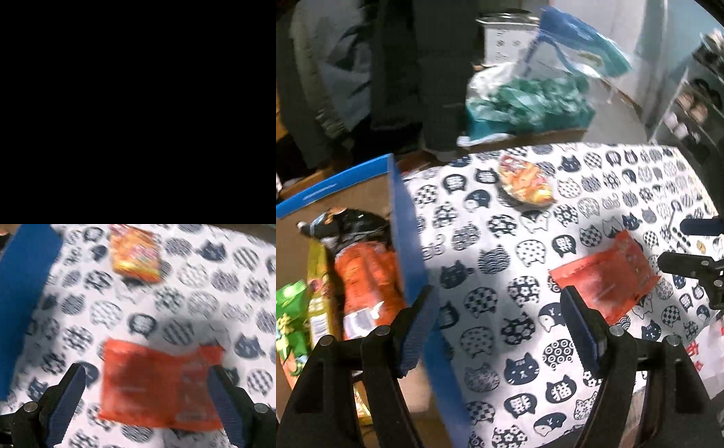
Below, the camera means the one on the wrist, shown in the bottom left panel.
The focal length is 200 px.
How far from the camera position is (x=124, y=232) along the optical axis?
0.230 metres

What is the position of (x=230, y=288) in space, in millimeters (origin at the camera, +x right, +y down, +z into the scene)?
(132, -66, 254)

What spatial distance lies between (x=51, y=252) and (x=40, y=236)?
0.134 feet

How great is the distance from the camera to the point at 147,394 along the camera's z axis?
214mm

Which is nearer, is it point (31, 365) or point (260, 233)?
point (31, 365)

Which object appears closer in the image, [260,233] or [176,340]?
[176,340]

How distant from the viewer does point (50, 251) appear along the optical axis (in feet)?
0.984

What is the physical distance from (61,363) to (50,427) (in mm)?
199

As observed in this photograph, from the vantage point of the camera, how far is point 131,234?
228 millimetres

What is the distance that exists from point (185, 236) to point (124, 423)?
0.902ft

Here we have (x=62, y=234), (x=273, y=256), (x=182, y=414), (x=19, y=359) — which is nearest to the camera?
(x=182, y=414)

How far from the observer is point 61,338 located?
0.262 m

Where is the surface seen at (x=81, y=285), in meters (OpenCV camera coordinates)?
(-0.084, -0.072, 0.276)

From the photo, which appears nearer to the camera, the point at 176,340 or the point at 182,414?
the point at 182,414

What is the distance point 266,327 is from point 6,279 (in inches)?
14.60

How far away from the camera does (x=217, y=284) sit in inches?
10.17

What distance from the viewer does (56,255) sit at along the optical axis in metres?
0.322

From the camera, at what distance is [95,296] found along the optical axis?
0.894 feet

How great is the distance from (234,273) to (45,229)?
309 mm

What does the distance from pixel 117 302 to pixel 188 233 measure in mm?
154

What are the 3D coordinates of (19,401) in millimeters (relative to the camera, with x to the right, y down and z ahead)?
(-181, 105, 255)

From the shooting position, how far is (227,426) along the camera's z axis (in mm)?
78

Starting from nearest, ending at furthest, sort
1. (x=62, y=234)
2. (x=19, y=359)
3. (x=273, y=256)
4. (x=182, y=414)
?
(x=182, y=414)
(x=273, y=256)
(x=19, y=359)
(x=62, y=234)
